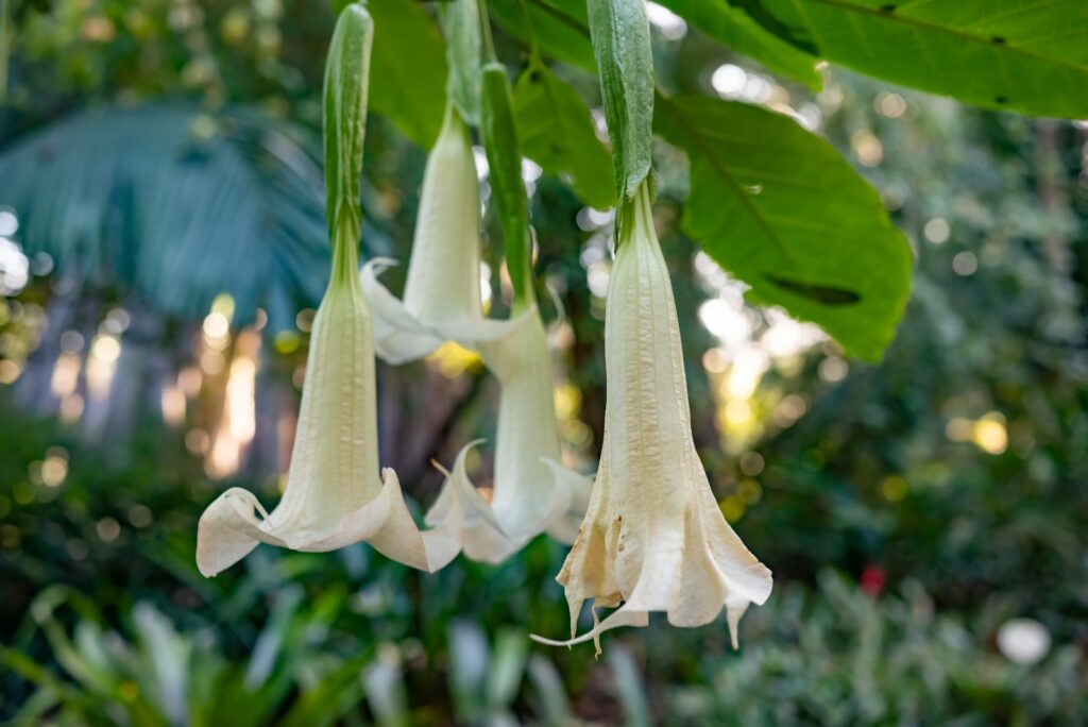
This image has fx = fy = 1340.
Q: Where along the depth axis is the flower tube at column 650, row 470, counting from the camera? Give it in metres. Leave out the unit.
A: 0.522
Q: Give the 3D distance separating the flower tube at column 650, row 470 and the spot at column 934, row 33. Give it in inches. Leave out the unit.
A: 10.9
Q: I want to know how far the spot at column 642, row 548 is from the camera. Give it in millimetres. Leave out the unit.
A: 511
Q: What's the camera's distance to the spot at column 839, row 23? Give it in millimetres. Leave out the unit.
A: 643
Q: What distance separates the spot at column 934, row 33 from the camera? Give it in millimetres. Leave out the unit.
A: 644
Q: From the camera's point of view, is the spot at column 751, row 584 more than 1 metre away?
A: no
